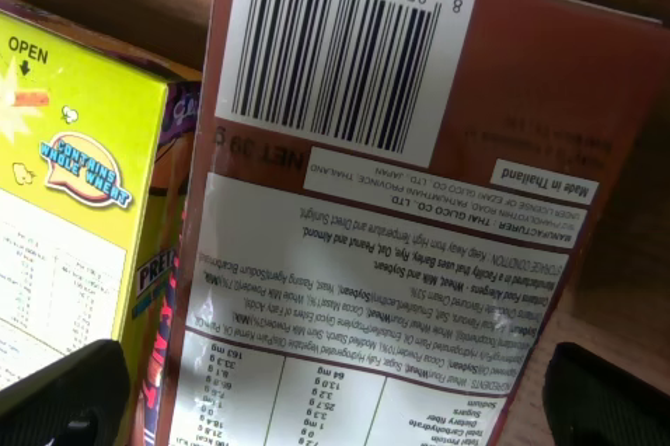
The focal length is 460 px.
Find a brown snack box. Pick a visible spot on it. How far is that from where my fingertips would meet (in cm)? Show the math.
Where the fingertips would meet: pixel (327, 366), depth ≈ 9.5 cm
Brown snack box: pixel (429, 93), depth ≈ 7.1 cm
Forward = object depth − fingertip depth = 7.1 − 9.5 = -2.4 cm
Right of the fingertips ≈ 1.6 cm
Down from the fingertips ≈ -5.1 cm
Distance = √(forward² + right² + down²) = √((-2.4)² + 1.6² + (-5.1)²) = 5.9 cm
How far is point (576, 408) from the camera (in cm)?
8.4
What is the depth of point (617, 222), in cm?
10.1
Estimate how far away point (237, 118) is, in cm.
7.5
